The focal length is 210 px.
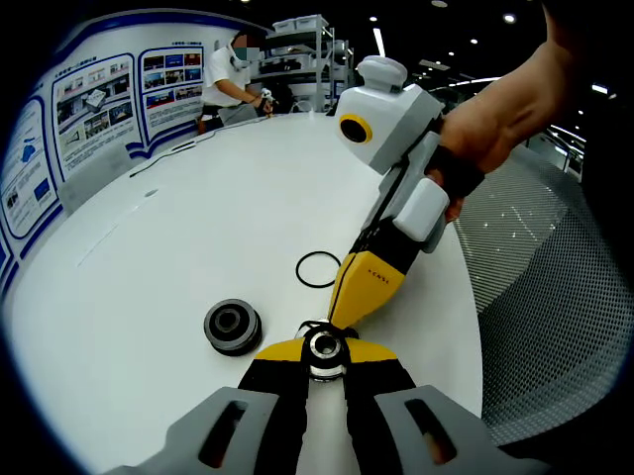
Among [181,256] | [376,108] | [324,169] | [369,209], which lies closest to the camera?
[376,108]

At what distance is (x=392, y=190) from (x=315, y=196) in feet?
0.580

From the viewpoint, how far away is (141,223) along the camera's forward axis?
26.6cm

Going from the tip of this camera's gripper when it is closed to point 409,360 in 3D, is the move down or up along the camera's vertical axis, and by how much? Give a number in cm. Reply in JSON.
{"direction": "down", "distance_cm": 2.6}

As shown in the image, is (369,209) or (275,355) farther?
(369,209)

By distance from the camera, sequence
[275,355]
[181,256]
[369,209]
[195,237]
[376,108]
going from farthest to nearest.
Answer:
[369,209] → [195,237] → [181,256] → [376,108] → [275,355]

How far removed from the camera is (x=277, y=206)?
284mm

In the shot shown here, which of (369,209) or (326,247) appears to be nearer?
(326,247)

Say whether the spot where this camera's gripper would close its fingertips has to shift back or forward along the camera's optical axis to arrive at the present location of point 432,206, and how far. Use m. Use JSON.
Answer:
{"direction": "back", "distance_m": 0.020}

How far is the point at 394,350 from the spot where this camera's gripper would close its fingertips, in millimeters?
57

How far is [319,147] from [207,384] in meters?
0.557

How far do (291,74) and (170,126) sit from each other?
153.2 cm

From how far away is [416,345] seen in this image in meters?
0.132

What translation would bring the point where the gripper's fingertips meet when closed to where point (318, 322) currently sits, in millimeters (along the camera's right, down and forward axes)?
(-5, -4, 22)

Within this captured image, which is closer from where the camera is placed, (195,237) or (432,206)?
(432,206)

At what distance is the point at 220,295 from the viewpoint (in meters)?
0.169

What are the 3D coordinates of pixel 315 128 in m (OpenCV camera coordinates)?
(-0.024, -0.491, 0.804)

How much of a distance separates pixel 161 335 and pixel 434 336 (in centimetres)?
22.7

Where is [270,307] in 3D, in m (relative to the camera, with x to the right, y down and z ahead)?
(-0.041, 0.053, 0.162)

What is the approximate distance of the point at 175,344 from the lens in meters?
0.126

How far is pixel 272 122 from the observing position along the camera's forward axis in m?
1.054

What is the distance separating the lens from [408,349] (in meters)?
0.131

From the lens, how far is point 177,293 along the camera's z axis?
166 mm

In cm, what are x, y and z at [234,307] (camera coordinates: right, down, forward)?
(-6.3, 4.7, 13.9)

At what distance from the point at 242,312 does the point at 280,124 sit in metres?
1.053

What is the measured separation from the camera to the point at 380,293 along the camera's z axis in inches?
4.20

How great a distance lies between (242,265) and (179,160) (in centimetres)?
61.0
